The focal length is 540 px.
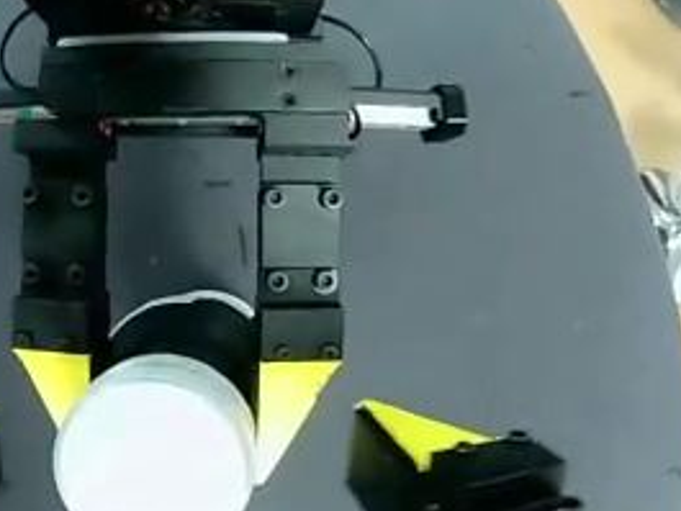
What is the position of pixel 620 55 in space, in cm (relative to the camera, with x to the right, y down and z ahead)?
(93.7, -58.9, 148.0)

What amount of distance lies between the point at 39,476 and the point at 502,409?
26.7 centimetres

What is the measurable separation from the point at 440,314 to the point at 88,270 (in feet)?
0.747

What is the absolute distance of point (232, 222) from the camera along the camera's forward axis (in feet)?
1.009

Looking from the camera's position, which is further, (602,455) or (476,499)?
(602,455)

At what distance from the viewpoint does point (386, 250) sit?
319mm

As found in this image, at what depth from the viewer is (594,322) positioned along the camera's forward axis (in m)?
0.329

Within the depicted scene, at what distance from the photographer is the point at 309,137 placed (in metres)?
0.126

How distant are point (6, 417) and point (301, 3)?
0.273 m

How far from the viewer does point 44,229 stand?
0.394 ft

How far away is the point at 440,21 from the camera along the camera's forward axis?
37.4 centimetres

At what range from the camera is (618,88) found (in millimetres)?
1434

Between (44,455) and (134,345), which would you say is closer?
(134,345)

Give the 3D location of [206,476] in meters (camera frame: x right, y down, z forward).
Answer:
(-0.021, 0.039, 0.088)

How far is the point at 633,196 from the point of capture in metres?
0.360

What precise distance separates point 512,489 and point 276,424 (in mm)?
68

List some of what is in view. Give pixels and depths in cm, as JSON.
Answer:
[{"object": "cap", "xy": [152, 453], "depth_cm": 8.6}]

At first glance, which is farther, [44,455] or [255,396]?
[44,455]
